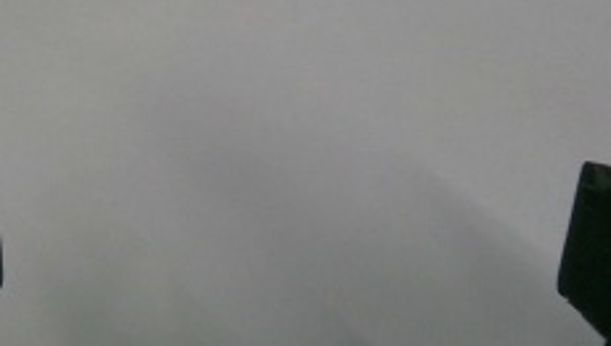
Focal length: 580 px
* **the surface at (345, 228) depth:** 149 mm
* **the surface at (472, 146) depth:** 168 mm
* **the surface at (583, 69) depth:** 189 mm
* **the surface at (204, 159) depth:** 157 mm
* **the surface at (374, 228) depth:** 150 mm
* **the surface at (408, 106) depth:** 174 mm
